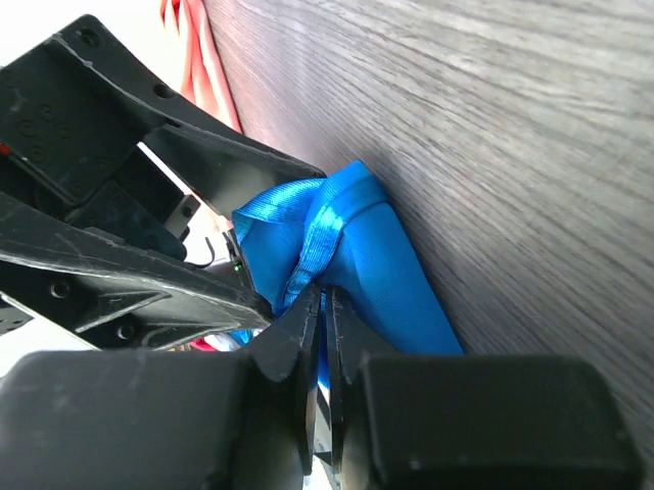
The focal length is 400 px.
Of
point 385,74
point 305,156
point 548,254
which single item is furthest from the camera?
point 305,156

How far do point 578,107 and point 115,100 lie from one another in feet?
0.55

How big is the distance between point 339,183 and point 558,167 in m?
0.06

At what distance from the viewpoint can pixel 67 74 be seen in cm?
15.9

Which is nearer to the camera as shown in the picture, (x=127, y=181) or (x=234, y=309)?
(x=234, y=309)

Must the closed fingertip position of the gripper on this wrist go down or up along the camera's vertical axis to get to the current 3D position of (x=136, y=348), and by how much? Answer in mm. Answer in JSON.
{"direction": "down", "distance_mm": 25}

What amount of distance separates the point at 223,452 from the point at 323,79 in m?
0.13

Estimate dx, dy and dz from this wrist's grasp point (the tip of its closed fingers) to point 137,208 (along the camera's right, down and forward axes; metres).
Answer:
(-0.084, -0.034, 0.032)

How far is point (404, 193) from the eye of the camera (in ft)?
0.38

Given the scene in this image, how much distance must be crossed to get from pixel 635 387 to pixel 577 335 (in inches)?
0.44

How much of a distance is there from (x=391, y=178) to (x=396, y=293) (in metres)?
0.04

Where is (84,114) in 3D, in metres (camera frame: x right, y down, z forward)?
(-0.101, -0.053, 0.163)

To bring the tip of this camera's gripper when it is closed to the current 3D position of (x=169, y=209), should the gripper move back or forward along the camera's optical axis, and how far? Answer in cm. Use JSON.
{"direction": "forward", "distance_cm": 5.7}

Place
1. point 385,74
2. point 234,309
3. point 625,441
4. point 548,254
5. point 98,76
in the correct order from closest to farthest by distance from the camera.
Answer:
point 625,441 → point 548,254 → point 385,74 → point 234,309 → point 98,76

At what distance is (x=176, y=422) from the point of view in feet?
0.10

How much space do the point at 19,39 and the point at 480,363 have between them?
0.68m

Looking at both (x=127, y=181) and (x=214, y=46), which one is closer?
(x=127, y=181)

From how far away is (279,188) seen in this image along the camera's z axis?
0.455 ft

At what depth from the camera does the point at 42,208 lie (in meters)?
0.16

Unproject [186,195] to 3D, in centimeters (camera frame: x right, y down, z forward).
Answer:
(-7.6, -2.6, 21.4)

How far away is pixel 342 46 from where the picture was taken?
12.3cm

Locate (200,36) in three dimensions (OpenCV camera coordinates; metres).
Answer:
(-0.099, -0.161, 0.306)

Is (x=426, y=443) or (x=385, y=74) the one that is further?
(x=385, y=74)

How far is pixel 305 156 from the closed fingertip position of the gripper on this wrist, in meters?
0.07

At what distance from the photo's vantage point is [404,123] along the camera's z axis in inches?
4.12

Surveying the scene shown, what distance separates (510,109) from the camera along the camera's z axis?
7.2cm

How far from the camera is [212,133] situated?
0.16 meters
